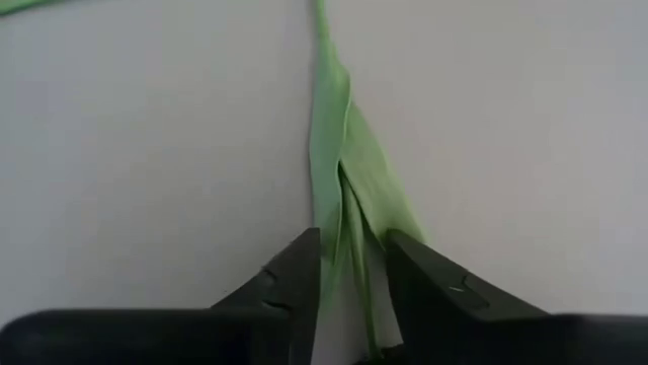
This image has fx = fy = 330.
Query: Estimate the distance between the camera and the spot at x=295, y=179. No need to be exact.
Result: Maybe 120 millimeters.
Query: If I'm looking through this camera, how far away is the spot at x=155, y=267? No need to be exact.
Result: Estimated at 114 millimeters.
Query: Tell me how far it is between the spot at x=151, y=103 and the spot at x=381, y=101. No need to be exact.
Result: Roughly 89 millimeters.
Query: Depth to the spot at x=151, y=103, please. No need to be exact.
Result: I'd estimate 126 millimeters.
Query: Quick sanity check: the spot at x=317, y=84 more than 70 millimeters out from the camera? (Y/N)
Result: Y
